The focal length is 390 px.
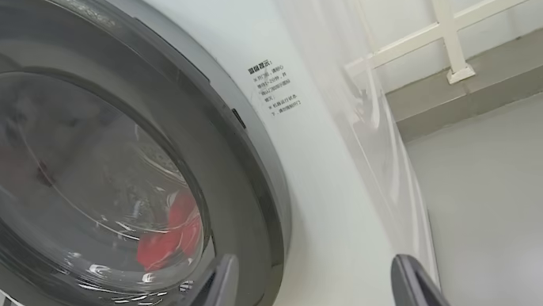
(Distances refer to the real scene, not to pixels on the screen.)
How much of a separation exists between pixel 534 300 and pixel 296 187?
0.434 meters

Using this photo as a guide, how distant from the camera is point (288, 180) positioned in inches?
15.22

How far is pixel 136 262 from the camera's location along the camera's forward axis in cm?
55.7

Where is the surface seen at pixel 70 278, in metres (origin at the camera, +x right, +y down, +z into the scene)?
(-0.282, 0.176, 0.539)

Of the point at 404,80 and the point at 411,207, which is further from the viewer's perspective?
the point at 404,80

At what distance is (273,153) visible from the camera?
36.7 centimetres

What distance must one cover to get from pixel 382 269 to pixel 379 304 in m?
0.062

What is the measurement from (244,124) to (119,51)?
10.8 centimetres

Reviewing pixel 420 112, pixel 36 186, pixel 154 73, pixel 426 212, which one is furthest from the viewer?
pixel 420 112

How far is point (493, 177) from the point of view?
792 mm

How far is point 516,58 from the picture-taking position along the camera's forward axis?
1021 millimetres

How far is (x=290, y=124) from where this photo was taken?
1.175ft

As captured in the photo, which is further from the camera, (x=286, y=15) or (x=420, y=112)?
(x=420, y=112)

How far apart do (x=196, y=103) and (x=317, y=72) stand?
0.368 ft

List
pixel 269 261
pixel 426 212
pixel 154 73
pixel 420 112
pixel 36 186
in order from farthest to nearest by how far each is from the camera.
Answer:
pixel 420 112, pixel 426 212, pixel 36 186, pixel 269 261, pixel 154 73

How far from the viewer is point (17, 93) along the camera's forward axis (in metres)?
0.459

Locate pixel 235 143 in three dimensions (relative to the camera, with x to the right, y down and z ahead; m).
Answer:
(-0.030, -0.007, 0.324)

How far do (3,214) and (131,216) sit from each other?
0.513 feet

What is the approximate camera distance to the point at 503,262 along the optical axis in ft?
1.994

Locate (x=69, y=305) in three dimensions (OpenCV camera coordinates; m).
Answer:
(-0.285, 0.214, 0.537)

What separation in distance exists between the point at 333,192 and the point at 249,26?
6.69 inches

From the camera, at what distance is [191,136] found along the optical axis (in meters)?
0.331
